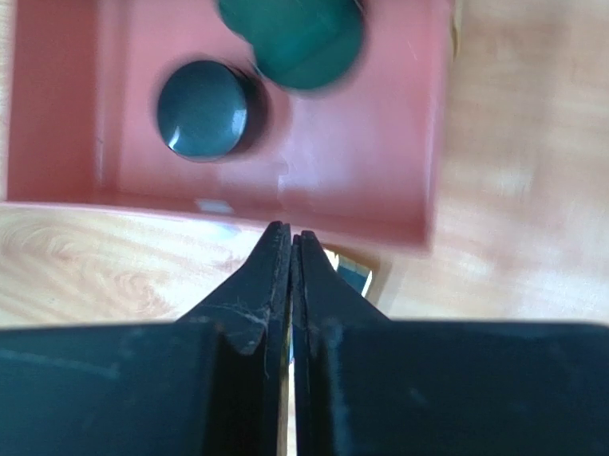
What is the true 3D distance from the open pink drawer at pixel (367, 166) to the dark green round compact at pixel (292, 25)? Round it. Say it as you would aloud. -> three inches
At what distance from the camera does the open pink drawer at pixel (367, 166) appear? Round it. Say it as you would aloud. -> nine inches
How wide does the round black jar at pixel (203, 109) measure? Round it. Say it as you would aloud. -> two inches
